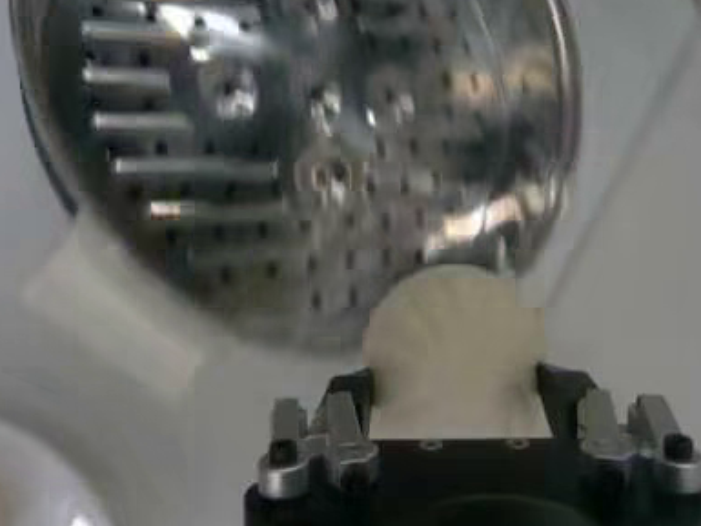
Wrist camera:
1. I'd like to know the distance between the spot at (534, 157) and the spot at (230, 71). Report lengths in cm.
~18.1 cm.
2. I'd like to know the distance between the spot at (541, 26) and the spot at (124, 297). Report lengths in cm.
~28.1 cm.
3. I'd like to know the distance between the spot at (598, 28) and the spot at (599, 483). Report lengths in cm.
~61.3 cm.
